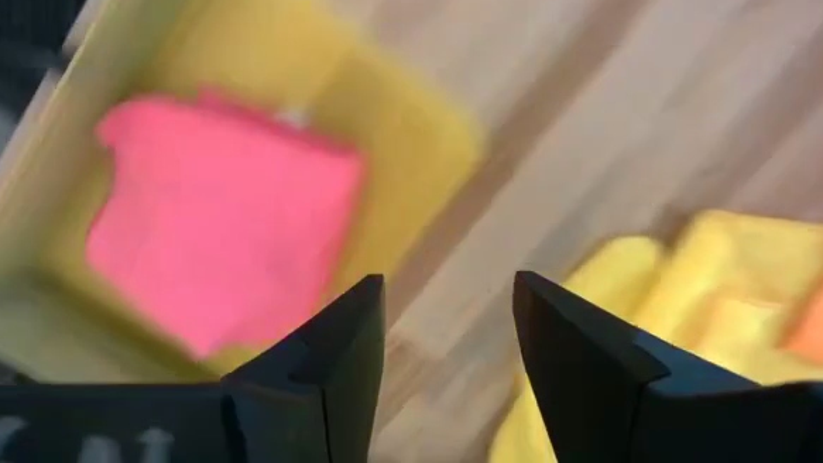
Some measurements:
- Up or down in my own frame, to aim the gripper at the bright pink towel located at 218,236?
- down
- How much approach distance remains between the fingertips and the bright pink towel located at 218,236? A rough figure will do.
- 6 inches
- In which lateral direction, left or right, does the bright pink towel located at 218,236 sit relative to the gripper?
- left
